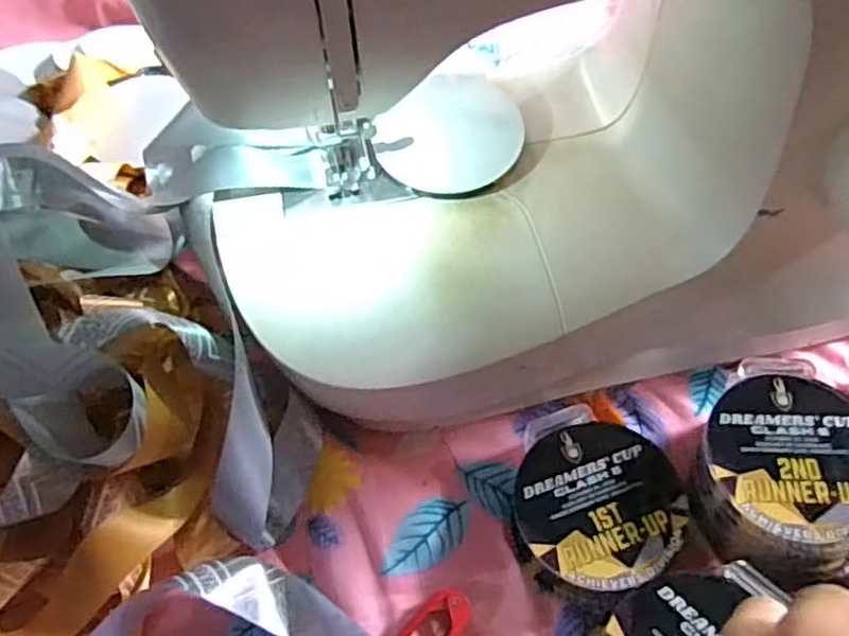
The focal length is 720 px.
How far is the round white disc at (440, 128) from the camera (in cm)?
35.3
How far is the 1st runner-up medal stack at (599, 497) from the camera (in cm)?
32.8
